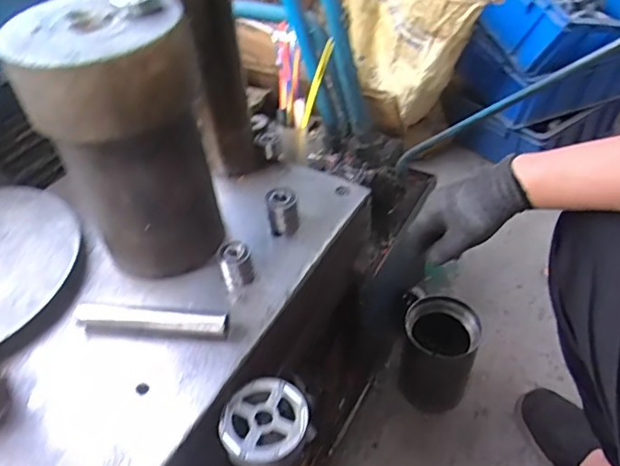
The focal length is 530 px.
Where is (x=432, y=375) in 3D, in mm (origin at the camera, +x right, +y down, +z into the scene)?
(214, 249, 915)

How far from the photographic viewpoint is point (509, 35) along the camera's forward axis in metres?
1.14

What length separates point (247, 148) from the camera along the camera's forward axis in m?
0.69

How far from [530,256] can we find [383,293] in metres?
0.39

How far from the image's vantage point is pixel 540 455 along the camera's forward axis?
83.9 centimetres

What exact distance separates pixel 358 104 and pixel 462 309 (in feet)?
1.23

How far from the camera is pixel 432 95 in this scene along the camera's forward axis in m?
1.16

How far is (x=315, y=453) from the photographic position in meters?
0.84

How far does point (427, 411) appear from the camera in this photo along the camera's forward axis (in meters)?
0.93

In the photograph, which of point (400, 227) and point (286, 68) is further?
point (400, 227)

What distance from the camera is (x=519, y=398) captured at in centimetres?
89.6

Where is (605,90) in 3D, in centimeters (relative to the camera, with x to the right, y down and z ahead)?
(71.6, -34.5, 125.8)

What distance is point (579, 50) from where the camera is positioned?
3.555ft

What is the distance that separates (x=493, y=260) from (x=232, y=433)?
0.81 meters

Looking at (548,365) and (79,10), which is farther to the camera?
(548,365)

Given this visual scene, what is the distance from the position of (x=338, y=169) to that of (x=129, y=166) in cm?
42.3

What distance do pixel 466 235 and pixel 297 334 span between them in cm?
38.8

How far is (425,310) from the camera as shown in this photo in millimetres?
859

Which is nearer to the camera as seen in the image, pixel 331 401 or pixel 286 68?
pixel 286 68

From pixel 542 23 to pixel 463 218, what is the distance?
2.379ft

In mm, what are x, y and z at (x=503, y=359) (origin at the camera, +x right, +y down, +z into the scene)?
(369, 241, 995)

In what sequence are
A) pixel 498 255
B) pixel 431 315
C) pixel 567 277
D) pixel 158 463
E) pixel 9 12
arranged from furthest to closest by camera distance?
pixel 498 255 > pixel 431 315 > pixel 9 12 > pixel 567 277 > pixel 158 463

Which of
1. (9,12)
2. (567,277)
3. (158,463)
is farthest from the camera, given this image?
(9,12)
